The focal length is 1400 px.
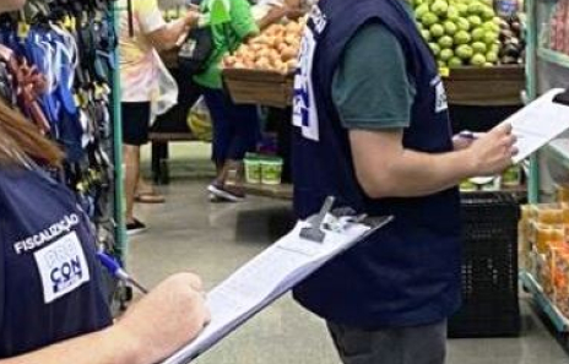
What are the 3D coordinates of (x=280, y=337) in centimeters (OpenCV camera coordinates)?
(-2, 71, 646)

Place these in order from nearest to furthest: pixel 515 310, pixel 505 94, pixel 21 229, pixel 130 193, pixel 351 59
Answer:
pixel 21 229
pixel 351 59
pixel 515 310
pixel 505 94
pixel 130 193

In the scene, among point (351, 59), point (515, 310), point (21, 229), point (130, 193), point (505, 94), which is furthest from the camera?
point (130, 193)

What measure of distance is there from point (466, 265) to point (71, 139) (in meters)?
2.07

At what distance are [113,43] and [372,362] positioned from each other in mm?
3734

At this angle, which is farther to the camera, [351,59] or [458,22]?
[458,22]

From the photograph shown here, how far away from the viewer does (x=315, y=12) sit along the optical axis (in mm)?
3143

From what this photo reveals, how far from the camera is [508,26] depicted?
7.97m

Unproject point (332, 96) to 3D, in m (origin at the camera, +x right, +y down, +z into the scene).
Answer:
(0.10, -0.18, 2.99)

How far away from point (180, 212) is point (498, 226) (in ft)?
13.0

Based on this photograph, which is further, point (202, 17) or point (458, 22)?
point (202, 17)

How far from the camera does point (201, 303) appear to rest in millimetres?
1664

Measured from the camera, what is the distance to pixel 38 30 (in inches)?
184

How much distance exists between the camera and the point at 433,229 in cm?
307

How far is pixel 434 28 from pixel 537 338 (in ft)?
6.98

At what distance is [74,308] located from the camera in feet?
5.17

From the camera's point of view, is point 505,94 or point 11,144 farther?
point 505,94

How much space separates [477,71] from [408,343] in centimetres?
470

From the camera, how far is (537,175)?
6.89 m

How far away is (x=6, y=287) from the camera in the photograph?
1.48 metres

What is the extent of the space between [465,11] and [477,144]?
4789 mm

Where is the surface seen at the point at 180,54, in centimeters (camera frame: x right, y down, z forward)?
(-72, -88, 964)

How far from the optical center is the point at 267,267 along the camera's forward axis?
2.15 m
